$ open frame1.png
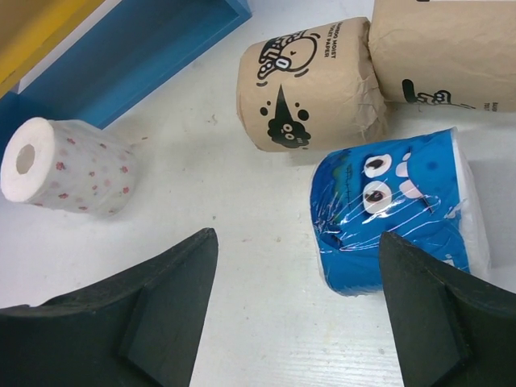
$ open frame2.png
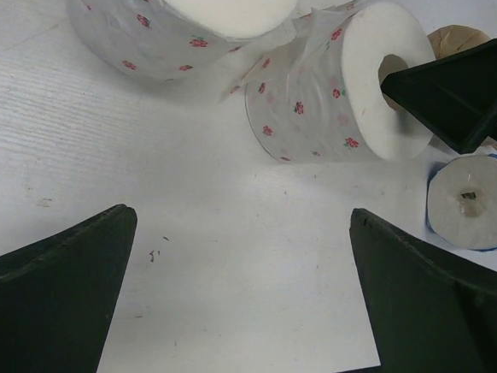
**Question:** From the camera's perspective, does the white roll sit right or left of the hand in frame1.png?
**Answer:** left

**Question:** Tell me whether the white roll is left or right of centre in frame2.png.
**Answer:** left

